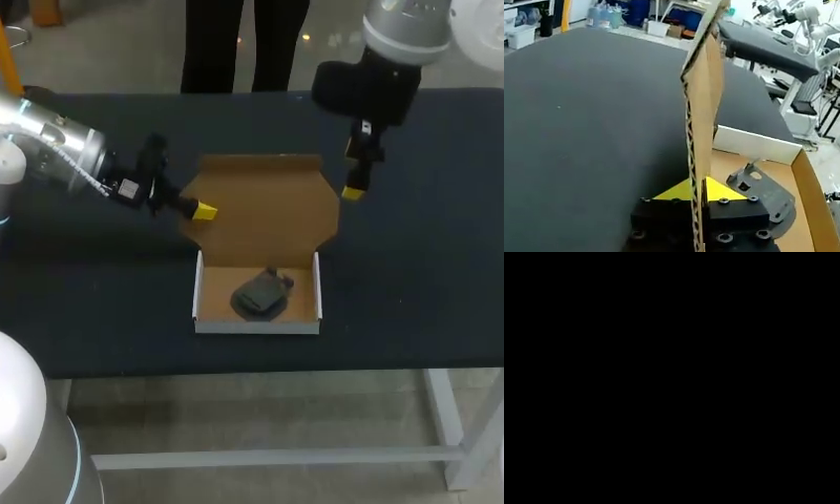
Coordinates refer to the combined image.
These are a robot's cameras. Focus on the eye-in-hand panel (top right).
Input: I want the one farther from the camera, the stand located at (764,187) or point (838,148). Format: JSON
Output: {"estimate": "point (838,148)"}
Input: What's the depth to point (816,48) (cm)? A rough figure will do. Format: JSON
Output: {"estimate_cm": 156}
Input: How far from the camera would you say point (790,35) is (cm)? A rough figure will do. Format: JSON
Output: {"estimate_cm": 340}
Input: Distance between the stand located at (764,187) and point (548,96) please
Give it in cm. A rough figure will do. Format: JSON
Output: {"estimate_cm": 34}
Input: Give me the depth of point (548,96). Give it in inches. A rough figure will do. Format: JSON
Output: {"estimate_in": 12}
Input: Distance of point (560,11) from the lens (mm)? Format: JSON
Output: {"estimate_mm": 3072}
